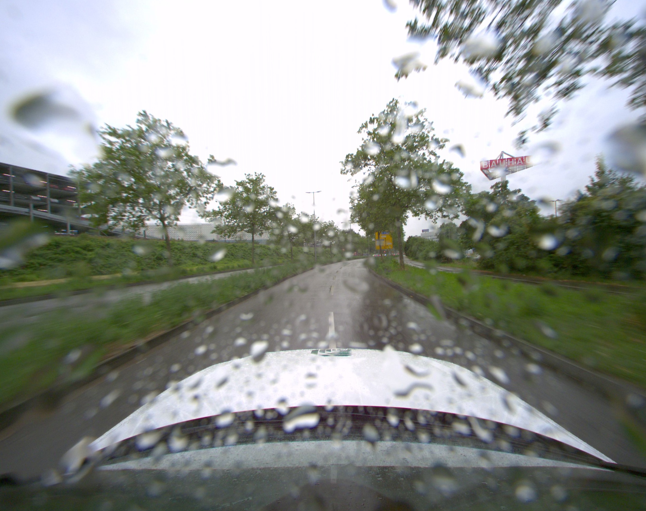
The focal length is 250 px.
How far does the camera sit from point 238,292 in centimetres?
850

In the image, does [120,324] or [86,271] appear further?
[86,271]

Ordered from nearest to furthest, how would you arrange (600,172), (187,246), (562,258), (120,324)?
1. (120,324)
2. (562,258)
3. (600,172)
4. (187,246)

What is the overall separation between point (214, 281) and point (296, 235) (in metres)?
41.7

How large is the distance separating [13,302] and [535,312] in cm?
1557

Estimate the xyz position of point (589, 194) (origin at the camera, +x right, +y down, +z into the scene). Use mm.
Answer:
(16140, -3680, 14640)

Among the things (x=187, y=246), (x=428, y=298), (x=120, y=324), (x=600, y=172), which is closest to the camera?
(x=120, y=324)

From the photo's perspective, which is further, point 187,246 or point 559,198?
point 187,246

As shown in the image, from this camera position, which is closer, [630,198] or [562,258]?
[630,198]

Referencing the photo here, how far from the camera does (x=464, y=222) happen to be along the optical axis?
2968cm

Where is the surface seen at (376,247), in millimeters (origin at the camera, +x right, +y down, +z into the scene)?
(9102, -1410, 41537)

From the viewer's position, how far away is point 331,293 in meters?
9.91

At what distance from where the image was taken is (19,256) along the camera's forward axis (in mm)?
27913

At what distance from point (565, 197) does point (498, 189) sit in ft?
56.0

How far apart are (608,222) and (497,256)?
20.5 ft

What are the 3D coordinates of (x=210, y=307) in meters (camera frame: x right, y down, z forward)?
(-2.91, 1.32, 6.49)

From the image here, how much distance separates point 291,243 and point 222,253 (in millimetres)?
16806

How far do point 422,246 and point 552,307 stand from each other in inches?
1494

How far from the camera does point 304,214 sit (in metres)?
50.8

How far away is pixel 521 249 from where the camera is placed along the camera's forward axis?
14.8 m

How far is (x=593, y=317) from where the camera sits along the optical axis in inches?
171

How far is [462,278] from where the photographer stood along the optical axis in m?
11.0

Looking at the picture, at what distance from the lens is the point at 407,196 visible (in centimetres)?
1435
